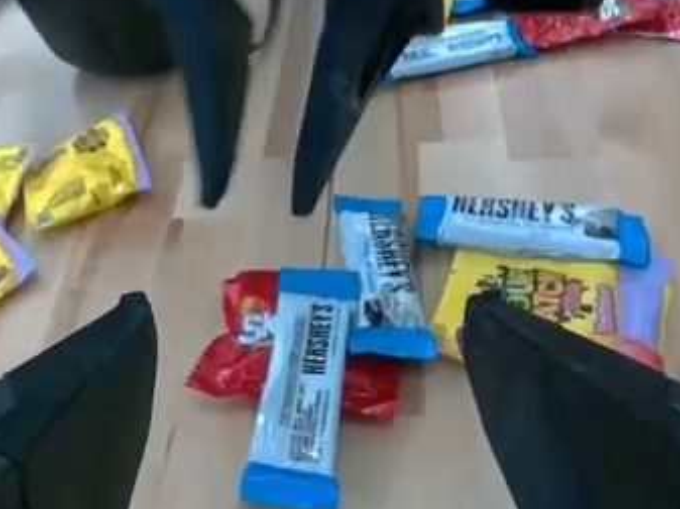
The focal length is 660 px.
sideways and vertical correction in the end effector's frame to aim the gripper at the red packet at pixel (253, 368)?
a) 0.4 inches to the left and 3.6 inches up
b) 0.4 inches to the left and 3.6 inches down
b) 0.4 inches to the left and 3.6 inches down
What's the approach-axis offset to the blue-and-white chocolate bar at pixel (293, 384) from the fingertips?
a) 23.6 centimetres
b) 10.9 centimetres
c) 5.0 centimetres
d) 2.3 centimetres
b) 10.9 centimetres
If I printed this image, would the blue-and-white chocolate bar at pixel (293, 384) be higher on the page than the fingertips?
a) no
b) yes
a) no
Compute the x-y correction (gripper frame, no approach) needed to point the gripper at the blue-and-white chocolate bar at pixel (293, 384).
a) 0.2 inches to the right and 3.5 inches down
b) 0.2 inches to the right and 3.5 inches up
a) 0.2 inches to the right and 3.5 inches down
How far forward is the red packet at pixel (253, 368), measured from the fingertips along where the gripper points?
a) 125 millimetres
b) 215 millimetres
a) 125 millimetres
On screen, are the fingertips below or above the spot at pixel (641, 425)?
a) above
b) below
a) above
